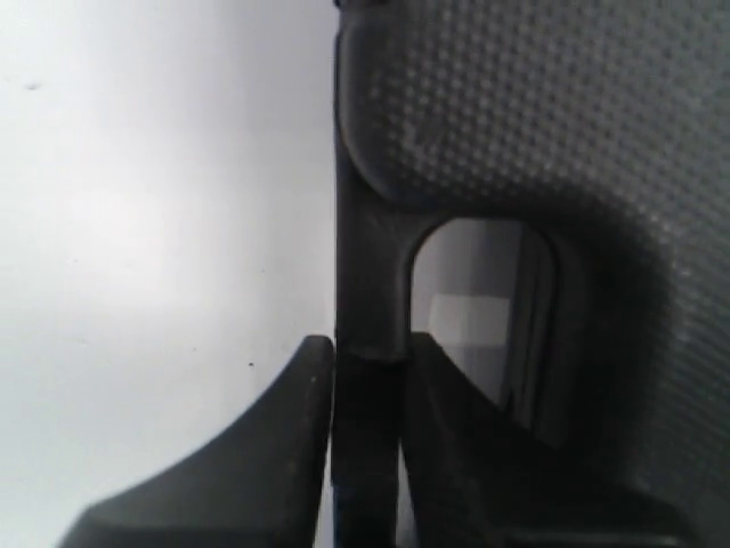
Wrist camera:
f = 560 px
### Point [322, 222] is how far from the camera (centimeters)? Round it. Return JSON.
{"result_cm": 15}

### Check whether the distance from the camera to point [501, 486] exceeds 2.6 cm. Return JSON.
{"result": true}

### Checking: how far is point [238, 464] from my camera right now (centimeters)? Round it. Return JSON.
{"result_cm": 7}

### At what distance from the camera does point [613, 498] appear (centimeters)? Round it. Return JSON.
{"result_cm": 6}

### What's the distance to point [439, 21] from the camera position (centimeters)? Round it. Return JSON.
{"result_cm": 8}

### Estimate the distance that separates point [501, 486] and point [613, 498]. Give it in centimeters. Round it. Return JSON.
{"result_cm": 1}

### Could you tell me how far apart point [322, 222] and point [439, 21] really are (centimeters)? Round it. Return JSON.
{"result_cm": 8}

